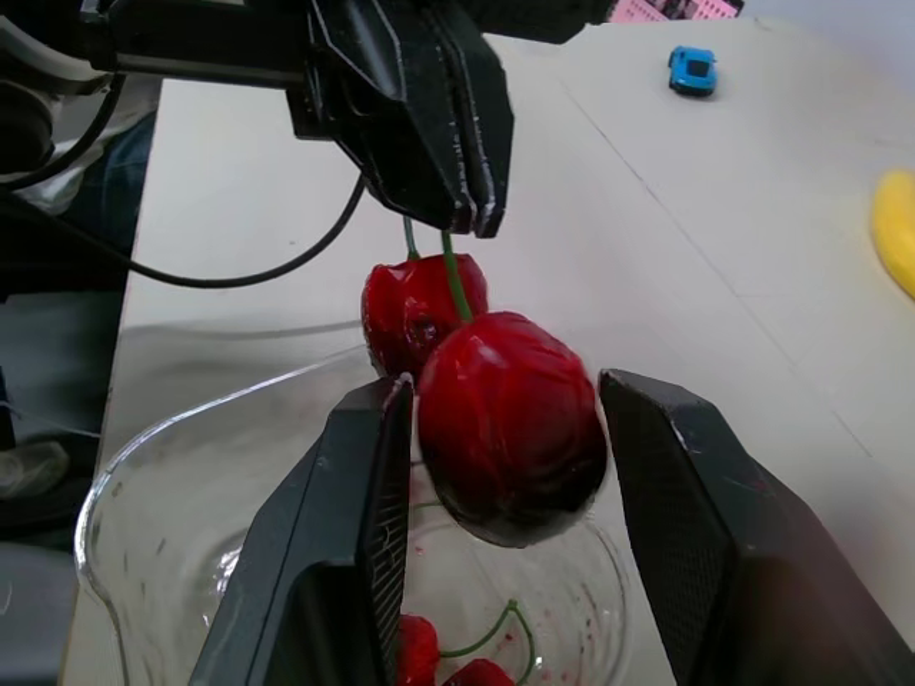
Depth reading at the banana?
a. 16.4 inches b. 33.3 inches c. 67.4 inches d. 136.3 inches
a
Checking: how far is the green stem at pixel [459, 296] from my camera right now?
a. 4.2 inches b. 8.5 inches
a
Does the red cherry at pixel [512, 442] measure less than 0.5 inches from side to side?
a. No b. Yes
a
